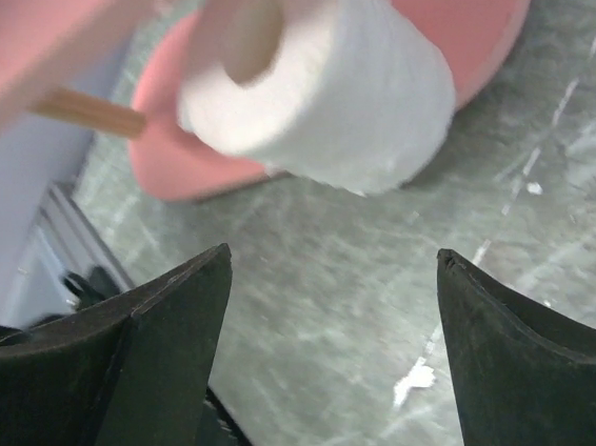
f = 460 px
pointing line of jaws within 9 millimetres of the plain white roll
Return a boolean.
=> false
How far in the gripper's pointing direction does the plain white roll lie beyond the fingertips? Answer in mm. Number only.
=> 64
